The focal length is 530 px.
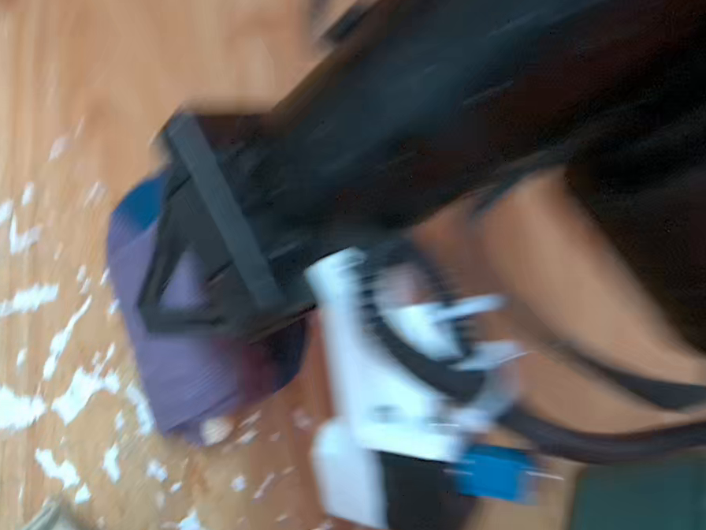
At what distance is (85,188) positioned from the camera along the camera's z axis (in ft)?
0.84

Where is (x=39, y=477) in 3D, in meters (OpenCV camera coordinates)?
(-0.133, 0.086, 0.199)

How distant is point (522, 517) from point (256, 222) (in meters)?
0.29

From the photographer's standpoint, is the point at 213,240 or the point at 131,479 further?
the point at 131,479

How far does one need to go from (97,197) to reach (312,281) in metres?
0.16

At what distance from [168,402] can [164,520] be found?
0.169 feet

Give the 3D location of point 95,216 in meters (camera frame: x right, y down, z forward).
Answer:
(-0.133, -0.025, 0.253)

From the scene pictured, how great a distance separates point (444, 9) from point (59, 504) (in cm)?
21.1

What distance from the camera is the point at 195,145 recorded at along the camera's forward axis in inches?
6.18

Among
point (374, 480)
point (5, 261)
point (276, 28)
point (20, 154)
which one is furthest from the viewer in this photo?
point (276, 28)

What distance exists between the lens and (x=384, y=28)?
0.502ft

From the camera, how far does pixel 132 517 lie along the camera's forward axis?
21.9 cm

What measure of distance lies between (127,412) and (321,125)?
6.22 inches

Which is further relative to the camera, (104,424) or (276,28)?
(276,28)

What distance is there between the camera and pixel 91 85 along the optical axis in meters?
0.28

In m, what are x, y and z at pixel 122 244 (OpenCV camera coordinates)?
(-0.105, -0.010, 0.226)

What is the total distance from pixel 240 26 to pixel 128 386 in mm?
245

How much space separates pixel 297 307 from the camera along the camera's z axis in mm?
165

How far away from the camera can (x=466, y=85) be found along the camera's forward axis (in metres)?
0.15

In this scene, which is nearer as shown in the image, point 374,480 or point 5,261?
point 374,480

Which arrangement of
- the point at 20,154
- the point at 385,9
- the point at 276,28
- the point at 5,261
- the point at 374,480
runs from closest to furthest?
the point at 385,9 → the point at 374,480 → the point at 5,261 → the point at 20,154 → the point at 276,28

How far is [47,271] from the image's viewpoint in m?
0.23

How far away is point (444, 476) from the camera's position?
174mm
